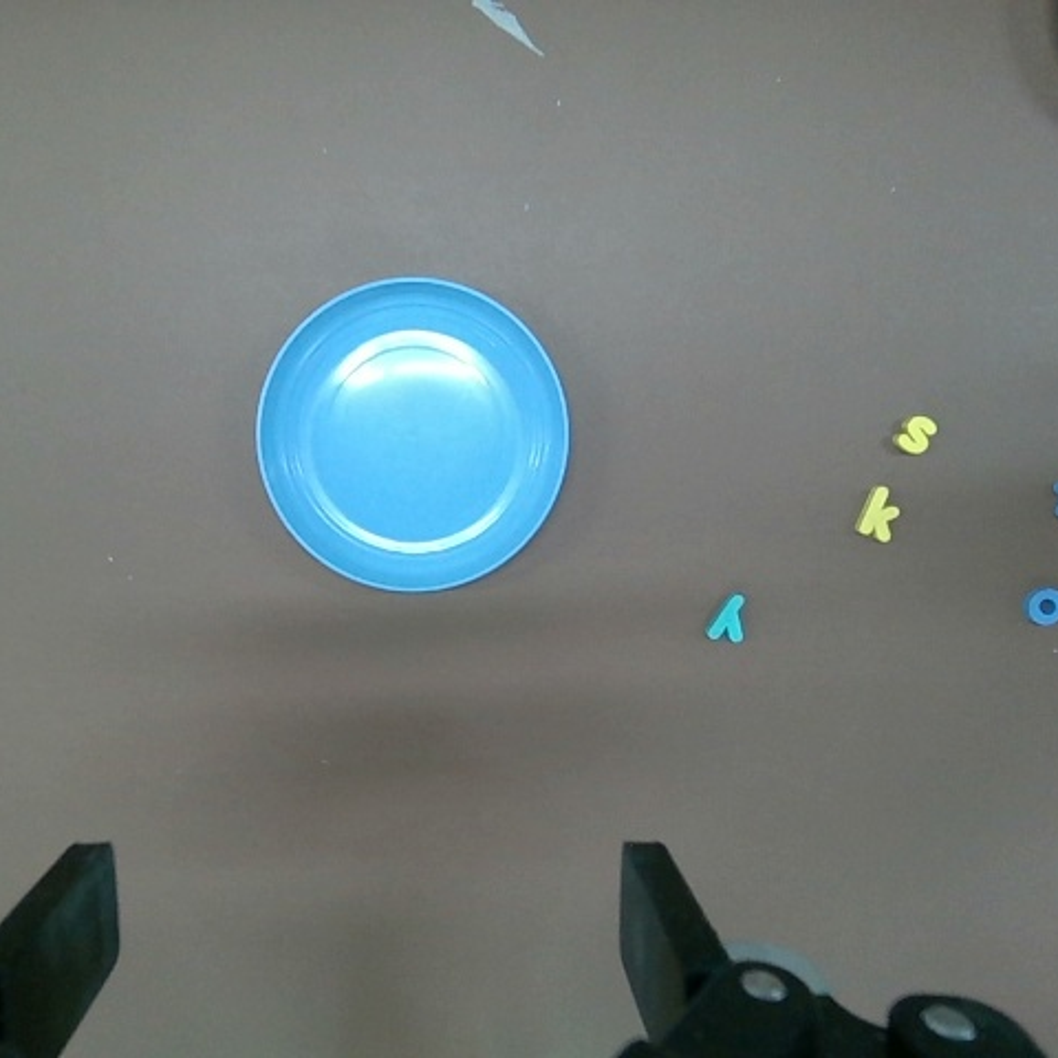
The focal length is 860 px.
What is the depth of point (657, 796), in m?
0.59
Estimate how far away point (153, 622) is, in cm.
58.4
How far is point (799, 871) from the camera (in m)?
0.60
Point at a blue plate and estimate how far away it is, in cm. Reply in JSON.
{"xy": [411, 413], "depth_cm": 55.7}
